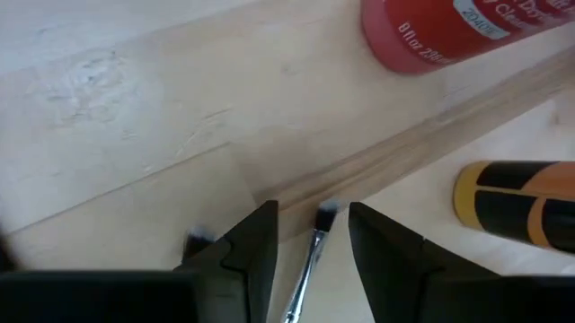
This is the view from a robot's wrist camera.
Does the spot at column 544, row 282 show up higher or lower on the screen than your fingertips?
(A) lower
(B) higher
(A) lower
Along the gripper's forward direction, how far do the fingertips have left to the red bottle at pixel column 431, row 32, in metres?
0.005 metres.
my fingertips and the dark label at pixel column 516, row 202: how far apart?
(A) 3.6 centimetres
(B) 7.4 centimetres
(B) 7.4 centimetres
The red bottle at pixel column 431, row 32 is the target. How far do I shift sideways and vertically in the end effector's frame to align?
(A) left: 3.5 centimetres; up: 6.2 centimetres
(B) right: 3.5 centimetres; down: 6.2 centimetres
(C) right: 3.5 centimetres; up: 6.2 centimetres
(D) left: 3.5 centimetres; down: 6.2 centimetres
(C) right: 3.5 centimetres; up: 6.2 centimetres
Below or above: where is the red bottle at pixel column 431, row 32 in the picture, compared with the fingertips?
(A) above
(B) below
(A) above
